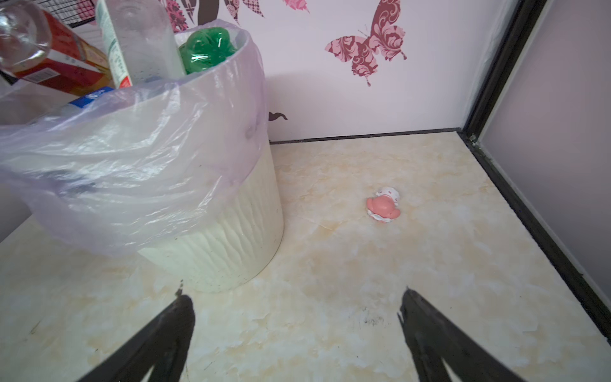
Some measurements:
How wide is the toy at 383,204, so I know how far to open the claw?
Roughly 0.057m.

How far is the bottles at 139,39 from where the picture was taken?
Roughly 0.213m.

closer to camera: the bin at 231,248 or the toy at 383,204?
The bin.

